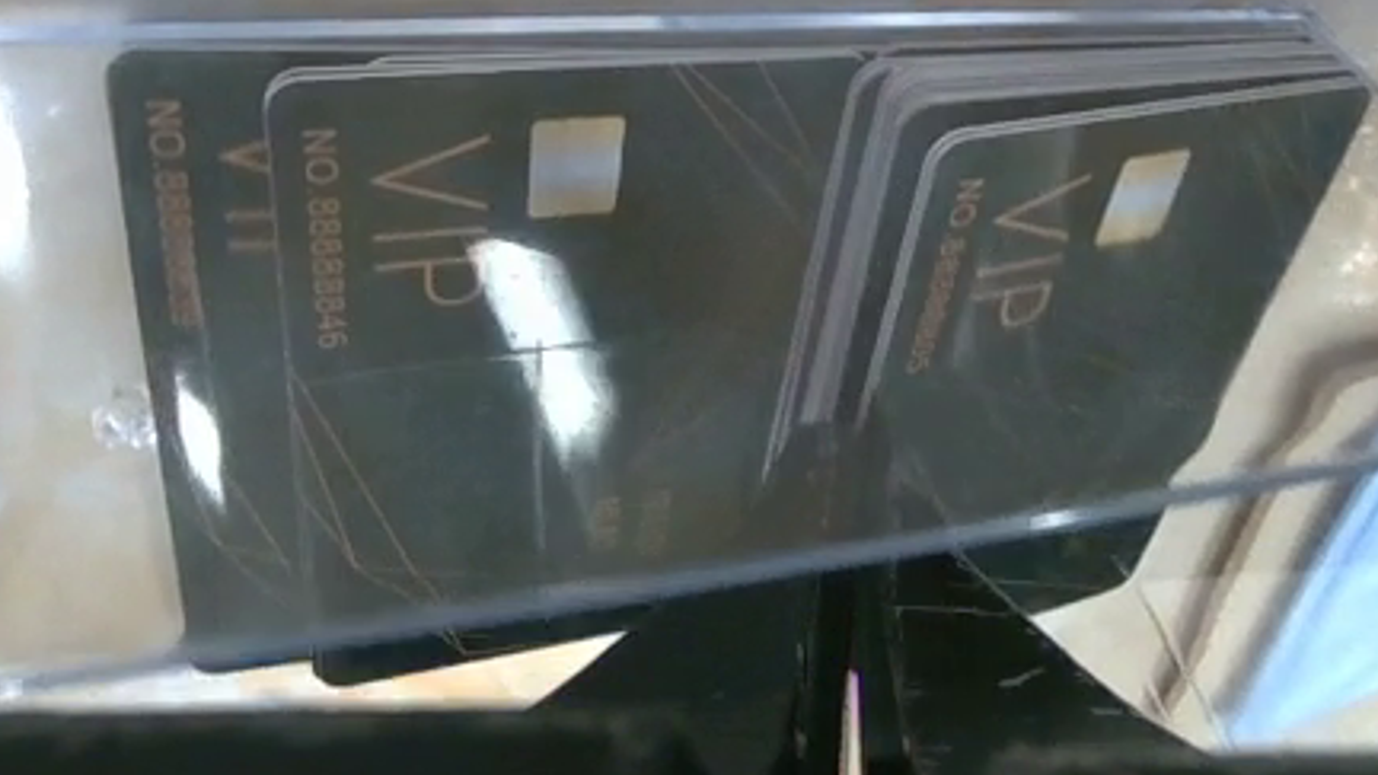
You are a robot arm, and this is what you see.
The span of the black credit card seen at column 550, row 221 from edge to edge is 5.0cm.
The camera is separated from the black credit card seen at column 550, row 221 by 13.3cm.
